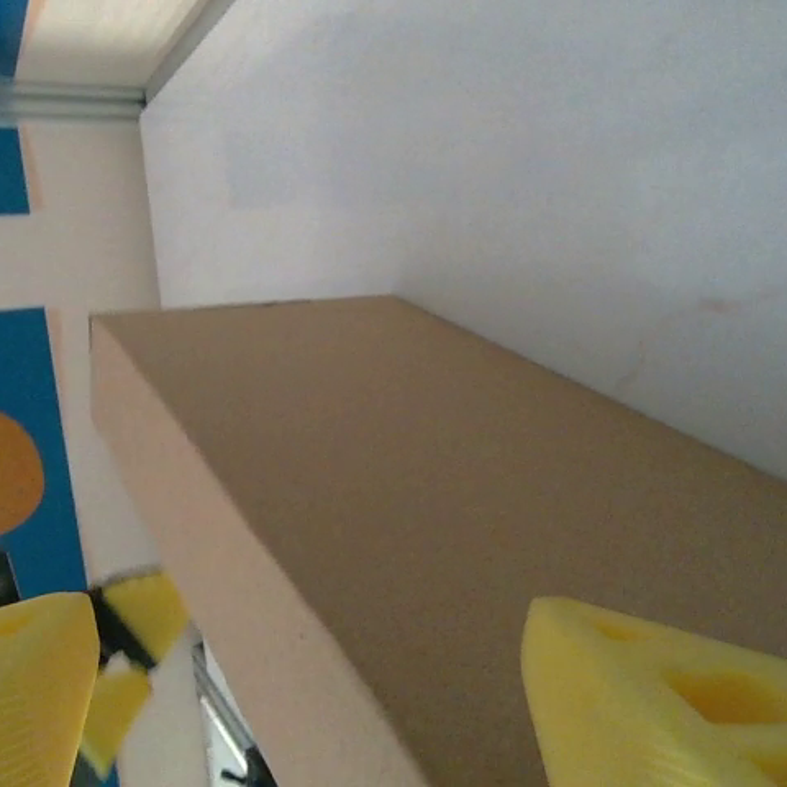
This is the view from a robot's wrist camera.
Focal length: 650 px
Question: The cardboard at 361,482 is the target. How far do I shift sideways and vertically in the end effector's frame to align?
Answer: 0.6 in right, 1.1 in down

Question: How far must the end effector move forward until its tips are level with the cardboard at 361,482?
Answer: 3.0 in

